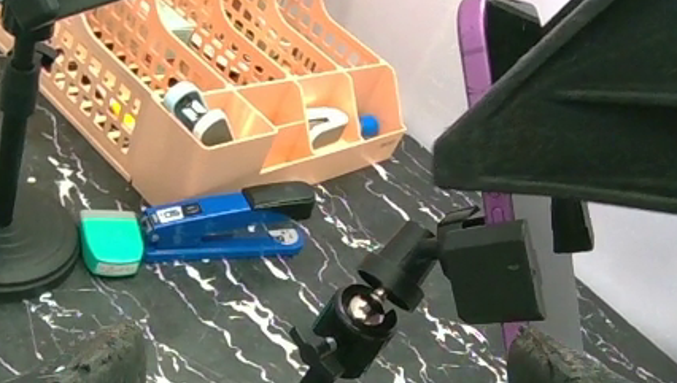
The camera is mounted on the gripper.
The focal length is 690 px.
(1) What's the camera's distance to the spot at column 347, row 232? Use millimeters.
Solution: 671
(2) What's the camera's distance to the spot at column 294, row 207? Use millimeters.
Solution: 576
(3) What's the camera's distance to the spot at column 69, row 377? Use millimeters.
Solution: 106
